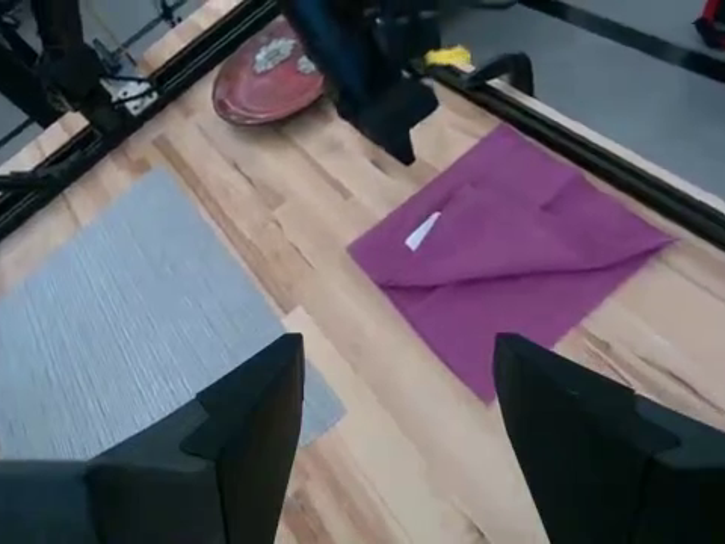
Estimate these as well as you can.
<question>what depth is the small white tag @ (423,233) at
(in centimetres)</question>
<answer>It's 52.7 cm away.</answer>
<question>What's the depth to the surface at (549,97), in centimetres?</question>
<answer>Estimated at 158.1 cm.</answer>
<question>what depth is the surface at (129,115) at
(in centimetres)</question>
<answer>It's about 77.5 cm away.</answer>
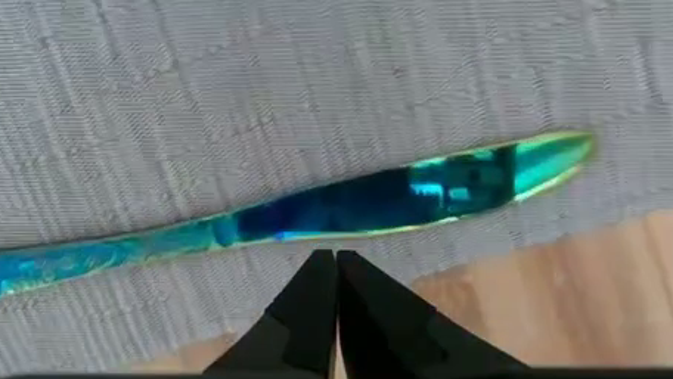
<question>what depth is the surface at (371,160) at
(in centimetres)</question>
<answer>It's 14.5 cm away.</answer>
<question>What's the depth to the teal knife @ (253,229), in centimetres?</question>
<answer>Estimated at 14.8 cm.</answer>
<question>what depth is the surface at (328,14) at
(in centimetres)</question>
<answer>It's about 13.6 cm away.</answer>
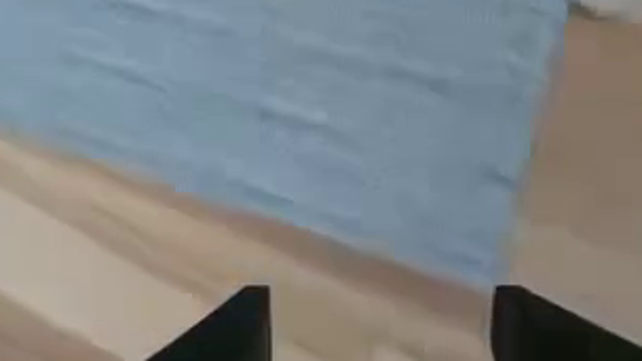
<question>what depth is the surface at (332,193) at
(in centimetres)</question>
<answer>It's 16.5 cm away.</answer>
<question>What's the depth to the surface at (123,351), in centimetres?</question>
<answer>Estimated at 20.7 cm.</answer>
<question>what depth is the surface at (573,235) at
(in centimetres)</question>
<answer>It's about 14.4 cm away.</answer>
